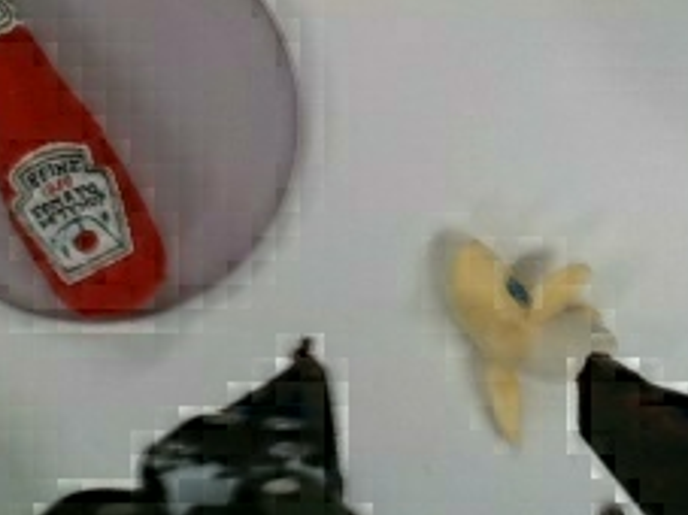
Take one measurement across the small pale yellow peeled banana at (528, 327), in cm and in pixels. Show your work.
Real size ≈ 7.3 cm
Edges: (477, 348), (587, 305)
Size in the image = √((587 - 477)² + (348 - 305)²) = 118 px
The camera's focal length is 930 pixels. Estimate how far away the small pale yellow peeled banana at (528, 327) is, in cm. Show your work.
Depth = focal length · real size / size in the image = 930 · 7.3 / 118 = 57.5 cm
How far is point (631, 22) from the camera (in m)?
0.573
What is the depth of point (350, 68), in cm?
56.6
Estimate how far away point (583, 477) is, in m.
0.564
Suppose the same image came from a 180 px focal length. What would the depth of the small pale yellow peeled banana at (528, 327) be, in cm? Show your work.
Depth = focal length · real size / size in the image = 180 · 7.3 / 118 = 11.1 cm
